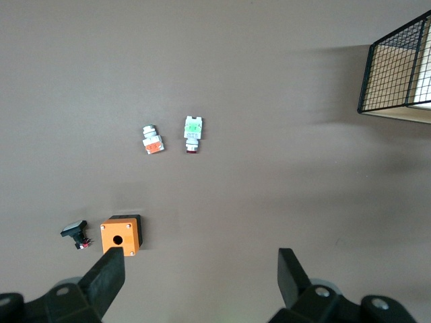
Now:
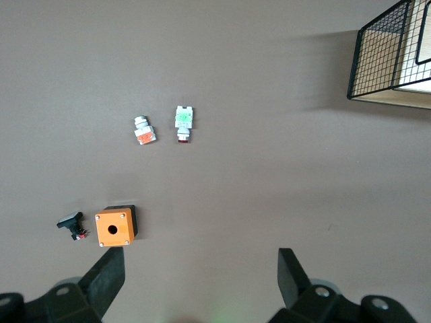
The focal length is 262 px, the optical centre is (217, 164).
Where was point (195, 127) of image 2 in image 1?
[204, 138]
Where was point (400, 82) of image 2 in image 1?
[415, 100]
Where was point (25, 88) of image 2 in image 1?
[33, 94]
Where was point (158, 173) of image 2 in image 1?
[165, 183]
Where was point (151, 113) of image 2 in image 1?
[160, 122]
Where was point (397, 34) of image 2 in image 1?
[412, 51]
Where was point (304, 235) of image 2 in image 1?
[311, 248]
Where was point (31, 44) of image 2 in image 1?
[41, 50]
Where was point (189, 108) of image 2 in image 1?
[199, 118]
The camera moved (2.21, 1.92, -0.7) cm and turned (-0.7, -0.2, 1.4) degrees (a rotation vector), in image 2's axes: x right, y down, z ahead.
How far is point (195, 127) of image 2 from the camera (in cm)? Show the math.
Match in image 1: (204, 138)
Lens distortion: small
Corrected for the turn = (204, 138) rotated by (0.7, 0.2, -1.4) degrees = (204, 135)
Shift in x = 204 - 195 = 9 px, too small to triangulate
Estimated depth ≈ 62.1 cm
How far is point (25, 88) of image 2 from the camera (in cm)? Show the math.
Match in image 1: (33, 94)
Lens distortion: small
Corrected for the turn = (33, 94) rotated by (0.7, 0.2, -1.4) degrees = (32, 95)
Shift in x = 32 - 25 = 7 px, too small to triangulate
Estimated depth ≈ 60.5 cm
